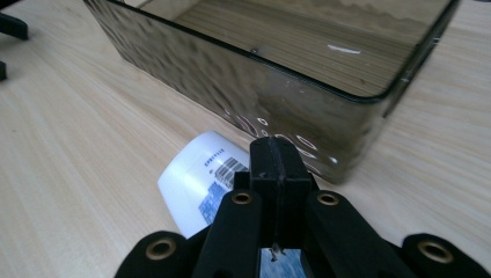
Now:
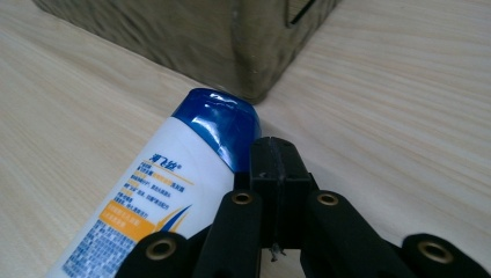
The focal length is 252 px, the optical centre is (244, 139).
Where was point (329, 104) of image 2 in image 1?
[419, 192]
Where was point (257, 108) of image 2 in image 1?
[340, 188]
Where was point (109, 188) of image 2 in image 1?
hidden
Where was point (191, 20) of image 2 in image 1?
[296, 114]
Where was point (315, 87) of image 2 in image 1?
[401, 170]
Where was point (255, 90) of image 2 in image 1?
[344, 175]
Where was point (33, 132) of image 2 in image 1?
[122, 189]
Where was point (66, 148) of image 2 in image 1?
[154, 211]
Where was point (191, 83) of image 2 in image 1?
hidden
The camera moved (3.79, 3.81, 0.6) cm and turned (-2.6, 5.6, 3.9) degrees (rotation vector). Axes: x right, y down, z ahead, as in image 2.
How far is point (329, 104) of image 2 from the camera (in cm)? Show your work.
Match in image 1: (419, 192)
Lens distortion: small
Without the rotation = (419, 192) rotated by (2.6, -5.6, -3.9) degrees = (386, 167)
Disparity in y = 167 - 104 = 63 px
Pixels from centre = 167 - 139 = 28 px
Depth = (focal length × move down - pixels from centre × move ahead) / disparity = (252 × 3.81 - 28 × 0.6) / 63 = (960.12 - 16.8) / 63 = 943.32 / 63 = 15.0 cm
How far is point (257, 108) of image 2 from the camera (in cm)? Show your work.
Match in image 1: (340, 188)
Lens distortion: small
Without the rotation = (340, 188) rotated by (2.6, -5.6, -3.9) degrees = (315, 169)
Disparity in y = 169 - 108 = 61 px
Pixels from centre = 169 - 139 = 30 px
Depth = (focal length × move down - pixels from centre × move ahead) / disparity = (252 × 3.81 - 30 × 0.6) / 61 = (960.12 - 18) / 61 = 942.12 / 61 = 15.4 cm
